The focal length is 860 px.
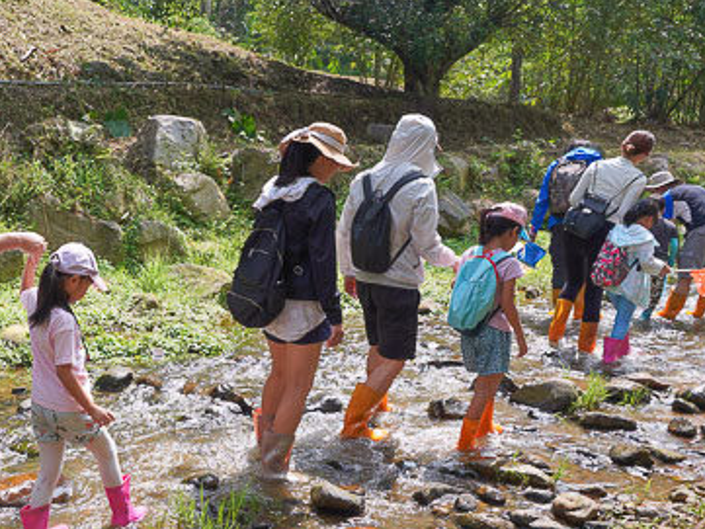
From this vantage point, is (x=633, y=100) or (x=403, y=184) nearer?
(x=403, y=184)

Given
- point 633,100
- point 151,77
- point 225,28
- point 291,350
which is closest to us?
point 291,350

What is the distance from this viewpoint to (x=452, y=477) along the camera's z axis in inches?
231

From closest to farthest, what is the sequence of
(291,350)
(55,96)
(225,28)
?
(291,350)
(55,96)
(225,28)

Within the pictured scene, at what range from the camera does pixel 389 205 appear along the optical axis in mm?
5786

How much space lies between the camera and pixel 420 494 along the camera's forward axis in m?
5.43

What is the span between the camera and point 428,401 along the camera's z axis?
7.53 meters

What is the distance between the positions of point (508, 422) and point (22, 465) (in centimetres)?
378

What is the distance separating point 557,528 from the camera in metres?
5.01

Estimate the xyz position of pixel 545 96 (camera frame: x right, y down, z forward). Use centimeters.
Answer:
(508, -457, 2696)

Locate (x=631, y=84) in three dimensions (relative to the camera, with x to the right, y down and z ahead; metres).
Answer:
(6.78, -4.43, 25.08)

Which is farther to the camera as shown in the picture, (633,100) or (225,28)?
(225,28)

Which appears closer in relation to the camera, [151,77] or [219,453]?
[219,453]

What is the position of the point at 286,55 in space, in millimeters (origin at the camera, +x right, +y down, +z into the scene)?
(-1766, -4903, 21467)

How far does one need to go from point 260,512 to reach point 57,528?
1217 millimetres

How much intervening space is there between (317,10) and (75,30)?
519cm

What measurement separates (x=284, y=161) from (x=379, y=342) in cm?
147

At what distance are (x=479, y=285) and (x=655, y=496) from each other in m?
1.67

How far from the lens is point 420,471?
5927mm

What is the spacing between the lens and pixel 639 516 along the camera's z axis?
5.24 m

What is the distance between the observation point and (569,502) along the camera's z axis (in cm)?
530

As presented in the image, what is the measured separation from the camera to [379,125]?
1781 centimetres

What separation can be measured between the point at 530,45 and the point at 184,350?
14065 mm
